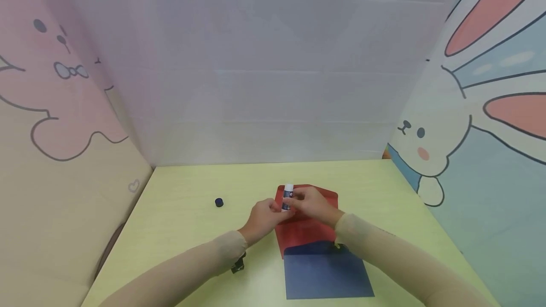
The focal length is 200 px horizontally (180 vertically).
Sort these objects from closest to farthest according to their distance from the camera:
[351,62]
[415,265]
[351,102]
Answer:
[415,265] < [351,62] < [351,102]

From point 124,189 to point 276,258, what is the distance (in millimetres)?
552

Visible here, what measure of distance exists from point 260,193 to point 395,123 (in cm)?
58.6

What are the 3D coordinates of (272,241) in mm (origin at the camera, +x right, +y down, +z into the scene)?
(-5, 288, 596)

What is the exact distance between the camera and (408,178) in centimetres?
75.6

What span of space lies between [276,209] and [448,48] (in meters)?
0.680

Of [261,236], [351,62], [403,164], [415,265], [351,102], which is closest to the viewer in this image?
[415,265]

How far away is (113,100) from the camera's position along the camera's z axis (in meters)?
0.662

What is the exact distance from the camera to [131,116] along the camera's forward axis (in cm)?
68.8

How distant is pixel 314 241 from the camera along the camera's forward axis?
574 millimetres

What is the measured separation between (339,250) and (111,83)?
874mm

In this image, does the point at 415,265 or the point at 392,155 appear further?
the point at 392,155

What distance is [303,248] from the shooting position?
57.3cm

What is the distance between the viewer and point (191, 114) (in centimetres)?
66.9

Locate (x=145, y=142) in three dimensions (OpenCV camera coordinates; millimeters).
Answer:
(-478, -44, 753)

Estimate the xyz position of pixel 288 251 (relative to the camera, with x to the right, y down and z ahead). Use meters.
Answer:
(0.041, 0.306, 0.575)

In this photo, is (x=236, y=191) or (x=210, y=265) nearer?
(x=210, y=265)

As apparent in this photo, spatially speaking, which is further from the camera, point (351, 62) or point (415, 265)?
point (351, 62)

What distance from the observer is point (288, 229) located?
61.7 cm

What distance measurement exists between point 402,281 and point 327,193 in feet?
1.148

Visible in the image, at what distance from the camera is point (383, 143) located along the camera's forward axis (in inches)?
32.86

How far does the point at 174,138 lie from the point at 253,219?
0.459 metres

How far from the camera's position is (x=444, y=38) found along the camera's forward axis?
570 mm
